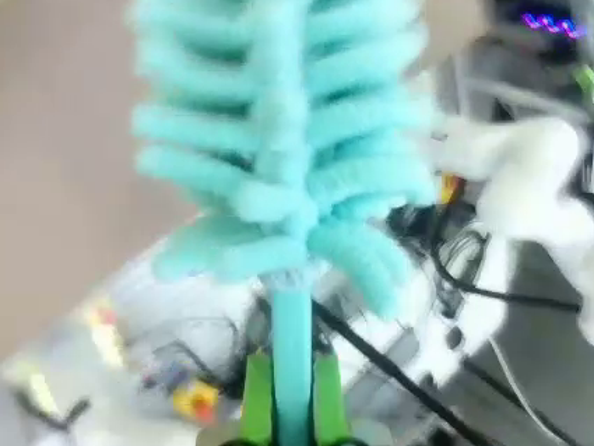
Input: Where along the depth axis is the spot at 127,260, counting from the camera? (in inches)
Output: approximately 26.6 inches
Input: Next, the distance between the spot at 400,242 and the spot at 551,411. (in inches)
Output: approximately 78.9 inches
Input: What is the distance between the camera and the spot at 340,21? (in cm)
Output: approximately 10.4 centimeters
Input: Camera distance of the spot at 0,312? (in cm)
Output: approximately 58.3 centimeters
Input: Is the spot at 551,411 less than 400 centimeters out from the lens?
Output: yes
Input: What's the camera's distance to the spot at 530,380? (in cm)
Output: approximately 268.1 centimeters
